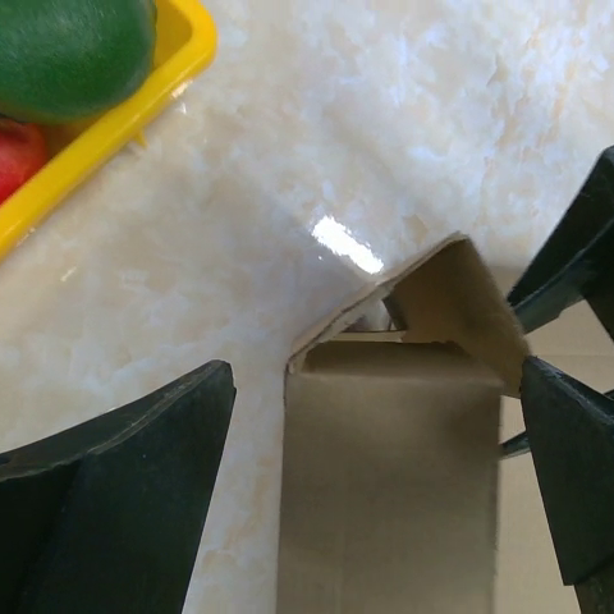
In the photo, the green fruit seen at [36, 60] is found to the left of the gripper.
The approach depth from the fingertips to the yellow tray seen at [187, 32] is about 17.7 cm.
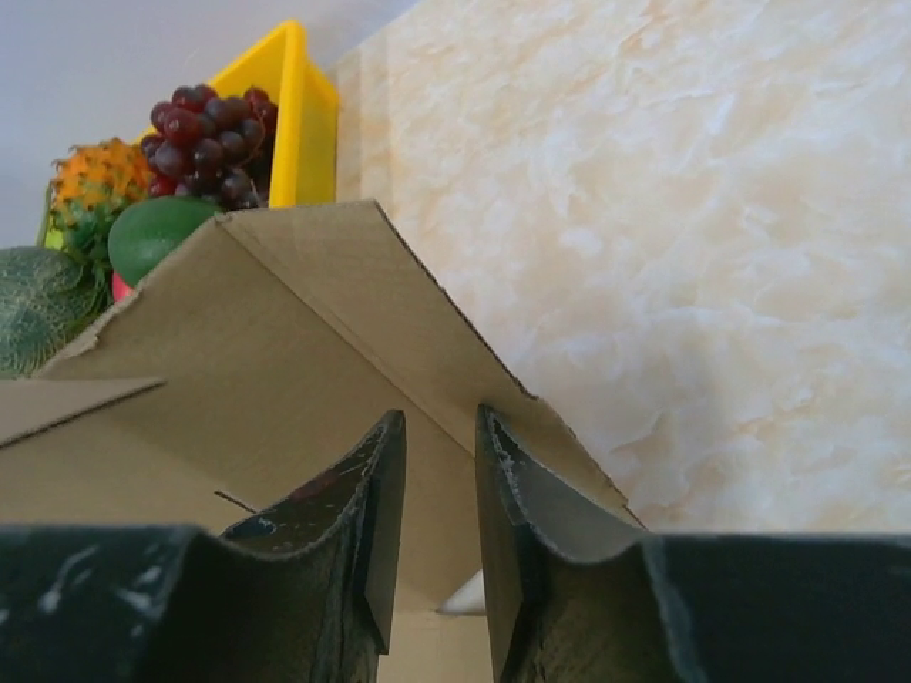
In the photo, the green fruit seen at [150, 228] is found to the left of the gripper.
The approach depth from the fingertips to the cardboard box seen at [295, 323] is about 2.0 cm.
